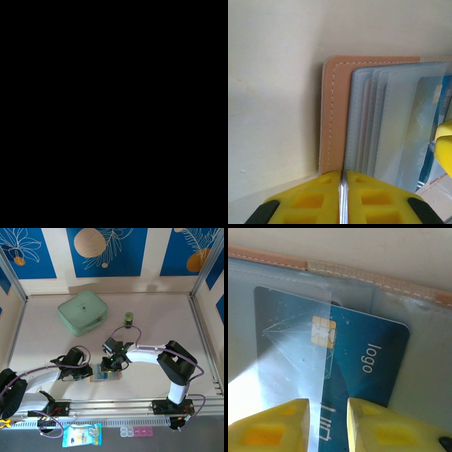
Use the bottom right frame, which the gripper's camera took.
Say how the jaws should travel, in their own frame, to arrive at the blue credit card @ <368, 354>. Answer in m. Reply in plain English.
From the current fingertip position, the blue credit card @ <368, 354> is reached by moving 0.013 meters to the right, 0.027 meters up and 0.001 meters back.
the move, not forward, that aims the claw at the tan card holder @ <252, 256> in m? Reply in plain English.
In the plane normal to the approach direction, the tool must move to align with the tan card holder @ <252, 256> by 0.031 meters to the left and 0.052 meters up.
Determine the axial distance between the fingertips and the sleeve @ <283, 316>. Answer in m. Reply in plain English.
In the gripper's forward direction, the gap from the tips to the sleeve @ <283, 316> measures 0.012 meters.
